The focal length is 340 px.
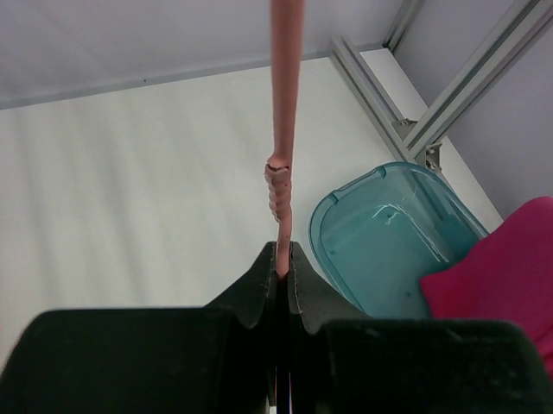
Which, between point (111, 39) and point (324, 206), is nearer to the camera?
point (324, 206)

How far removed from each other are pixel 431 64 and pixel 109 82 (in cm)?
65.9

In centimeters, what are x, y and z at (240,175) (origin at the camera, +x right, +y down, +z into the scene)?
(-6.8, -5.5, 57.4)

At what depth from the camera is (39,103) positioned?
0.572m

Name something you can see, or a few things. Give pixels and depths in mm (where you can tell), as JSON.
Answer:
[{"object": "thin salmon-pink hanger", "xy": [282, 129]}, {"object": "trousers", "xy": [505, 277], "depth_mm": 405}]

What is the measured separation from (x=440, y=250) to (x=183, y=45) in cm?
58.2

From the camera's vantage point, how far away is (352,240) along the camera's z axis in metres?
0.556

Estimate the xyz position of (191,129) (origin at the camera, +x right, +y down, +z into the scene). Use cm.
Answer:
(-15.9, -13.8, 59.7)

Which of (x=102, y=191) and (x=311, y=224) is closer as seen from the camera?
(x=311, y=224)

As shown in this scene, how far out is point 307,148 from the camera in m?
0.620

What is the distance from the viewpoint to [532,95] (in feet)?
1.838

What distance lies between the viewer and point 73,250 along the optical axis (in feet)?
1.574

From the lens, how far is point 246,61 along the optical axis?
0.691m

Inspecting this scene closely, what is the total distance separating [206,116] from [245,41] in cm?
17.7

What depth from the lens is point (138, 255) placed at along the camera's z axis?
49.2cm

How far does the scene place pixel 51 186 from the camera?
514 millimetres

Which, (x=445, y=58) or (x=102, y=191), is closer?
(x=102, y=191)

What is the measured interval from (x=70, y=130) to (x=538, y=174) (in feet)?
2.657
